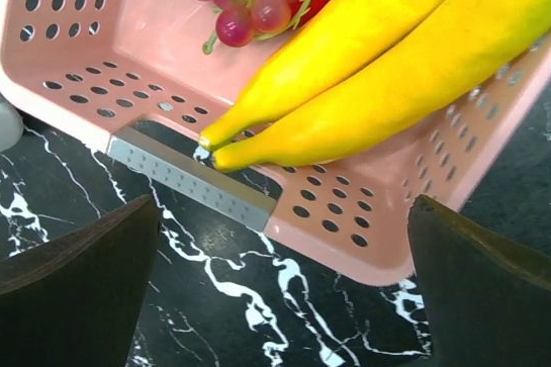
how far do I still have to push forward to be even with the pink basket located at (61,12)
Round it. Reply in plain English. Around 11 cm forward.
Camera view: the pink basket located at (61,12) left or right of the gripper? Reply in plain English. The pink basket located at (61,12)? left.
